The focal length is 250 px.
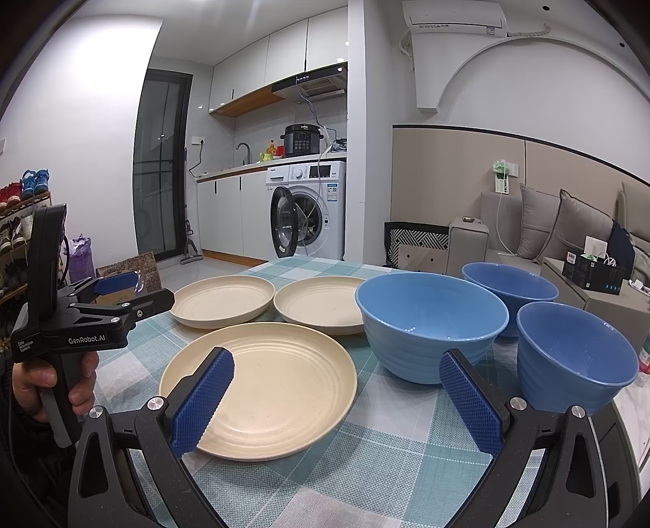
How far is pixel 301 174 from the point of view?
4.915 ft

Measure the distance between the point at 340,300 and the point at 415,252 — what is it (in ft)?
5.137

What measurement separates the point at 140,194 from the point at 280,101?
5.563 ft

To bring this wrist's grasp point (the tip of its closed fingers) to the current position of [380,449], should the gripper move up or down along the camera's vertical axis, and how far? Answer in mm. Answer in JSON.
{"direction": "down", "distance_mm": 99}

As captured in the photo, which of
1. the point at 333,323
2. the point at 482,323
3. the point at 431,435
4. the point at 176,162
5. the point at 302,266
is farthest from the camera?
the point at 176,162

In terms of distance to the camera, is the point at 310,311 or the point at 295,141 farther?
the point at 295,141

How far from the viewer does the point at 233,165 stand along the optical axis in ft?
8.462

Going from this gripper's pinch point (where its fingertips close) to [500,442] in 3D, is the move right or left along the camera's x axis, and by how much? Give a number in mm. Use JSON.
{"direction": "right", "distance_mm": 50}

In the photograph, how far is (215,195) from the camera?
2.129 metres

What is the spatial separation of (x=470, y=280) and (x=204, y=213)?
2.640 meters

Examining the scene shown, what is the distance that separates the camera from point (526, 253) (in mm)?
1180

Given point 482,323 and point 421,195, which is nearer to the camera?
point 482,323

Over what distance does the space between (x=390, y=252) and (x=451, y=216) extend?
0.565 metres

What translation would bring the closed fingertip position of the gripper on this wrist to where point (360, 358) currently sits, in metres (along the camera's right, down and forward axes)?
(0.027, 0.055, 0.159)

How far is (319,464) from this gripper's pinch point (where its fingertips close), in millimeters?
106

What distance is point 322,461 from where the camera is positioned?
0.507ft

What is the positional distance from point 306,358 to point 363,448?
0.417 feet

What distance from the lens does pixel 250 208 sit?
194.1 cm

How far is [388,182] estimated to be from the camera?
173.5cm

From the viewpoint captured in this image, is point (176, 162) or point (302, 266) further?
point (176, 162)

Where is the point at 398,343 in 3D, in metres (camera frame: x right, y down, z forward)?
(0.049, 0.049, 0.192)

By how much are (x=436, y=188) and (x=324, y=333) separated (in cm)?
170.2

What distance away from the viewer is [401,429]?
0.184m

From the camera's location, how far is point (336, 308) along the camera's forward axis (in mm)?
415

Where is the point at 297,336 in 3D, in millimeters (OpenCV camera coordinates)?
(-48, 67, 297)

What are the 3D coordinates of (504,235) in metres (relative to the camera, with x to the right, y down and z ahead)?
(1.107, -0.305, 1.352)

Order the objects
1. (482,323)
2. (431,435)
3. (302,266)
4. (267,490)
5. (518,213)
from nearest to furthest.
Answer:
(267,490), (431,435), (482,323), (302,266), (518,213)
